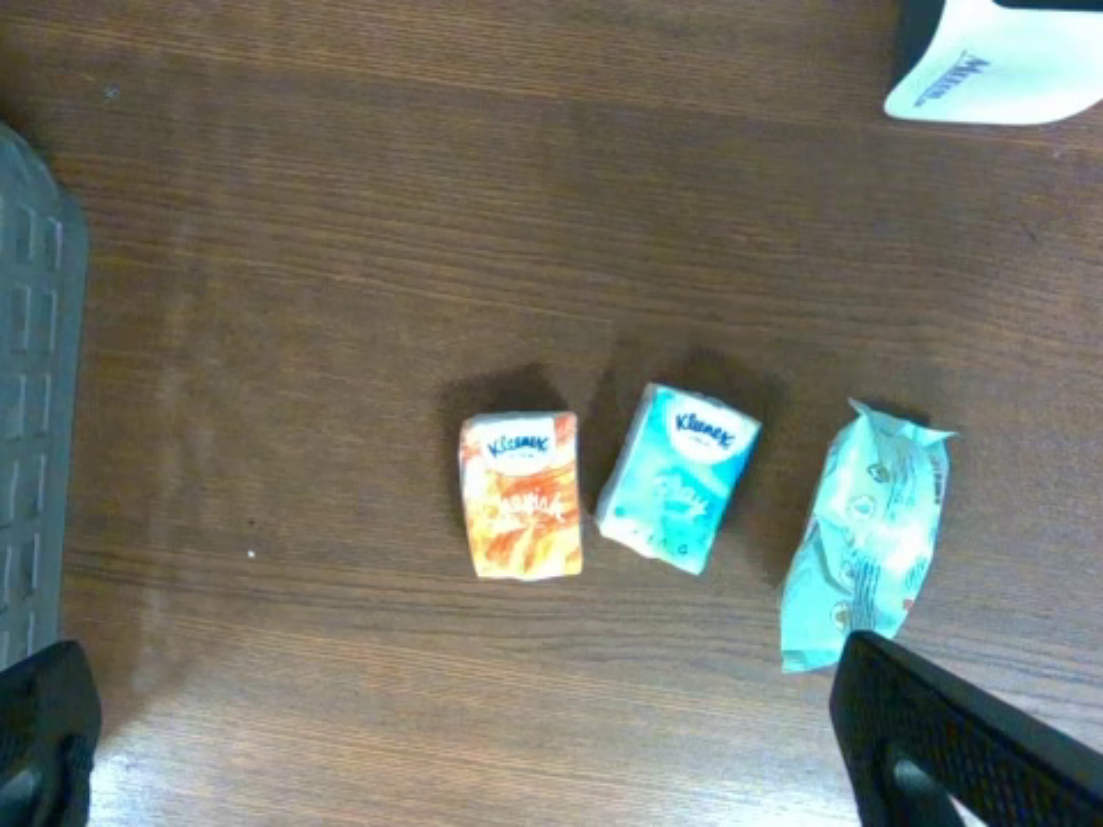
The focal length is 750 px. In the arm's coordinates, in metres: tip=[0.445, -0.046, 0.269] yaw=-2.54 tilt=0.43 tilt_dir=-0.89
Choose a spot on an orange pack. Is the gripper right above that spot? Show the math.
Orange pack: at (518, 446)
Going straight down, the gripper lands at: (490, 475)
Gap right in the image: about 0.013 m
Gap up in the image: about 0.013 m
Image right, in the arm's axes = (cos(yaw), sin(yaw)) = (cos(-2.54), sin(-2.54)) = (-0.824, -0.566)
Image up, in the arm's axes = (-sin(yaw), cos(yaw)) = (0.566, -0.824)
Move = gap right * image right + gap up * image up = 0.013 * (-0.824, -0.566) + 0.013 * (0.566, -0.824) = (-0.003, -0.018) m
New position = tip + move = (0.445, -0.046) + (-0.003, -0.018) = (0.442, -0.064) m
Distance to move = sqrt((-0.003)^2 + (-0.018)^2) = 0.018 m
Lined up (within 0.02 m)? 0.018 < 0.02, so yes
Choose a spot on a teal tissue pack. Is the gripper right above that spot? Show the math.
Teal tissue pack: at (690, 439)
Going straight down, the gripper lands at: (490, 475)
Gap right in the image: about 0.090 m
Gap up in the image: about 0.017 m
Image right, in the arm's axes = (cos(yaw), sin(yaw)) = (cos(-2.54), sin(-2.54)) = (-0.824, -0.566)
Image up, in the arm's axes = (-sin(yaw), cos(yaw)) = (0.566, -0.824)
Move = gap right * image right + gap up * image up = 0.090 * (-0.824, -0.566) + 0.017 * (0.566, -0.824) = (-0.065, -0.065) m
New position = tip + move = (0.445, -0.046) + (-0.065, -0.065) = (0.380, -0.111) m
Distance to move = sqrt((-0.065)^2 + (-0.065)^2) = 0.092 m
Lined up (within 0.02 m)? 0.092 >= 0.02, so no
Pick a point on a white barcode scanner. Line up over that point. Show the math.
White barcode scanner: at (1007, 60)
Going straight down, the gripper lands at: (490, 475)
Gap right in the image: about 0.211 m
Gap up in the image: about 0.174 m
Image right, in the arm's axes = (cos(yaw), sin(yaw)) = (cos(-2.54), sin(-2.54)) = (-0.824, -0.566)
Image up, in the arm's axes = (-sin(yaw), cos(yaw)) = (0.566, -0.824)
Move = gap right * image right + gap up * image up = 0.211 * (-0.824, -0.566) + 0.174 * (0.566, -0.824) = (-0.075, -0.263) m
New position = tip + move = (0.445, -0.046) + (-0.075, -0.263) = (0.370, -0.309) m
Distance to move = sqrt((-0.075)^2 + (-0.263)^2) = 0.273 m
Lined up before moving (within 0.02 m)? 0.273 >= 0.02, so no
